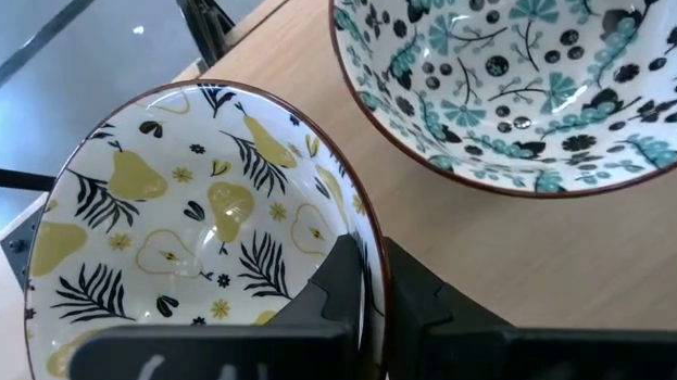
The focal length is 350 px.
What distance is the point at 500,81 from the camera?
0.492ft

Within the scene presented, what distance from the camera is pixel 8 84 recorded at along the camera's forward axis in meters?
1.40

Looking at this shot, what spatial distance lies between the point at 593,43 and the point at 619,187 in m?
0.08

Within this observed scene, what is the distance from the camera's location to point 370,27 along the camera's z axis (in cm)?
13.2

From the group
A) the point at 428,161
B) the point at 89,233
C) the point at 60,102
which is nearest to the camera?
the point at 428,161

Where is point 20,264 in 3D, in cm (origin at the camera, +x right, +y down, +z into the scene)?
(-21.9, 5.1, 23.9)

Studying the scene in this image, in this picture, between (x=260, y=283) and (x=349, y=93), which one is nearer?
(x=260, y=283)

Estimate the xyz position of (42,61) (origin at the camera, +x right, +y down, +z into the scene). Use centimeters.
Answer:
(-115.4, -50.3, 137.1)

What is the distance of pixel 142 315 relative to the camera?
0.13 m

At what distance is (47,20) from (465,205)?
185.5 centimetres

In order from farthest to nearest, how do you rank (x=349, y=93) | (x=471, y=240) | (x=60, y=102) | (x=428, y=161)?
1. (x=60, y=102)
2. (x=349, y=93)
3. (x=471, y=240)
4. (x=428, y=161)

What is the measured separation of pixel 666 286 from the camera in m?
0.13

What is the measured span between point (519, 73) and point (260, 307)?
143 millimetres

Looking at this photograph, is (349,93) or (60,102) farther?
(60,102)

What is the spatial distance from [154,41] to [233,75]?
4.212 feet

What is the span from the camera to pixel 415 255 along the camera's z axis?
153 mm

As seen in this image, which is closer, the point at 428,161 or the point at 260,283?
the point at 428,161

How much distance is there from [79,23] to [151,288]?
5.478 feet

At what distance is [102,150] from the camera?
118mm

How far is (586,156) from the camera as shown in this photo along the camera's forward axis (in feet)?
0.37

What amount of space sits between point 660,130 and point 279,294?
0.439 feet

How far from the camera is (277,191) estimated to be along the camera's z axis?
0.419 feet

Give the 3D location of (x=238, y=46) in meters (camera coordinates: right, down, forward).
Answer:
(-0.054, -0.078, 0.192)
